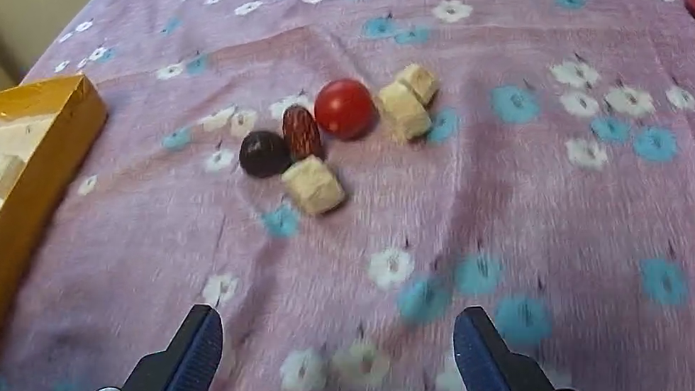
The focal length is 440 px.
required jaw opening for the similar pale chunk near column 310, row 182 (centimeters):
2.0
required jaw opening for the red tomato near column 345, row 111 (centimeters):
2.9
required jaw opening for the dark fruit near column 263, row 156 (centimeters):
2.6
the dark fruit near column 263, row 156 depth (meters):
0.216
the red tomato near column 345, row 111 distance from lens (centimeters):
20.6
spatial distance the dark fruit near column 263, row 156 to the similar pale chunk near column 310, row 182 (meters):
0.039
